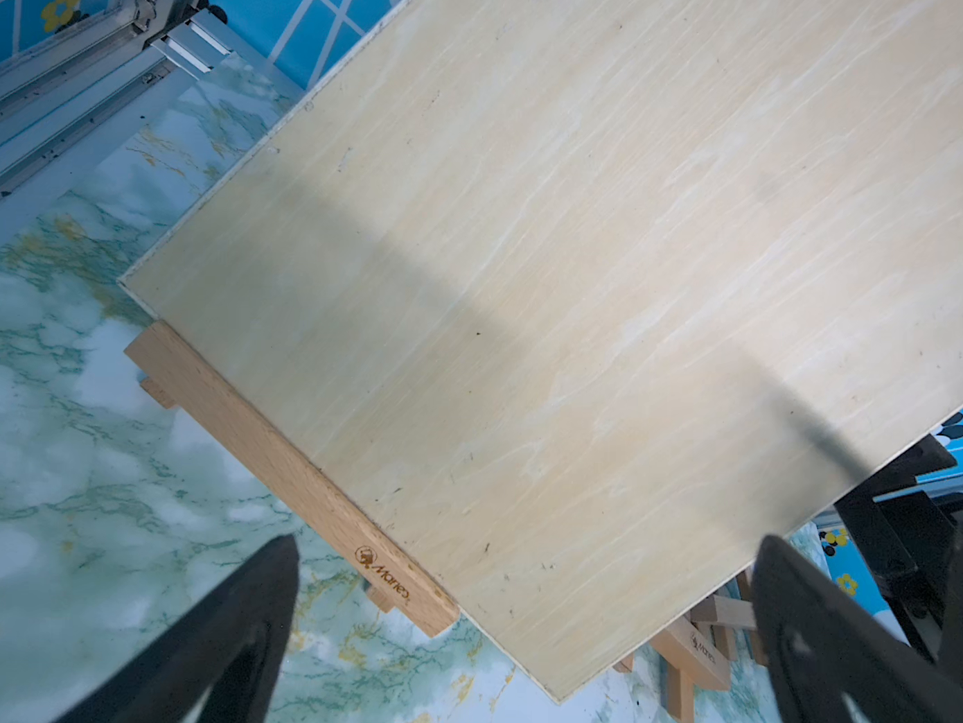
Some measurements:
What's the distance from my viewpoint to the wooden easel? 21.8 centimetres
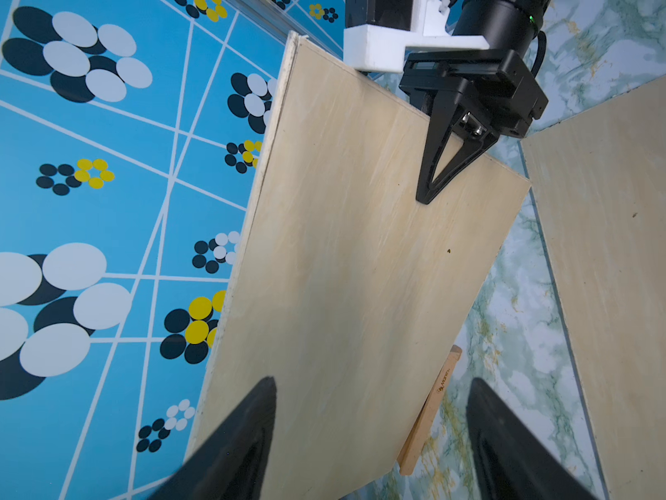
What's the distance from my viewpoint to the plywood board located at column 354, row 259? 22.9 centimetres
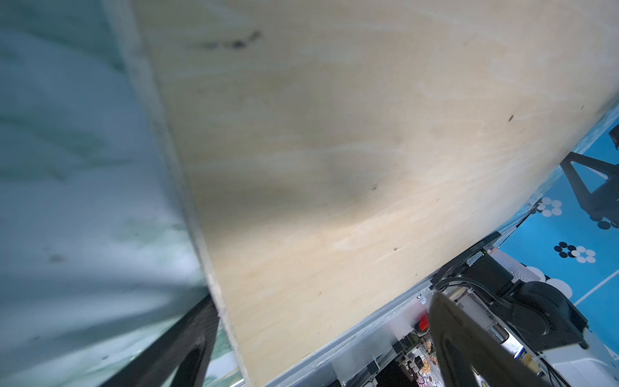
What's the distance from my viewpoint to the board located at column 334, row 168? 7.4 centimetres
